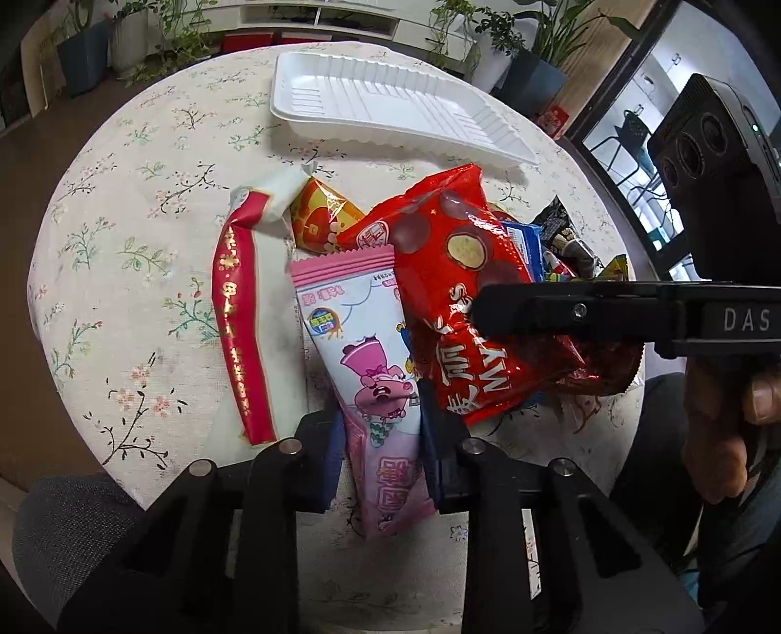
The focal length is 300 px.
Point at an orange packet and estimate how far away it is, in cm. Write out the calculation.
Pixel: (321, 219)
Edges: (301, 249), (339, 193)
Apparent size = √((339 - 301)² + (249 - 193)²) = 68 px
Real size ≈ 3.5 cm
Depth = focal length × real size / apparent size = 300 × 3.5 / 68 = 15.4 cm
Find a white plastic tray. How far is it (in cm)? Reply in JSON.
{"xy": [385, 107], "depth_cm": 26.9}
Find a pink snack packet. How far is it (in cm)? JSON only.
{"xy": [363, 361], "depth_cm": 9.1}
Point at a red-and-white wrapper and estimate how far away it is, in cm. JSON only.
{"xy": [243, 312], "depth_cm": 10.8}
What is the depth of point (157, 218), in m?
0.146
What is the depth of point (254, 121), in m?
0.211
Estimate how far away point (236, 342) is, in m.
0.104
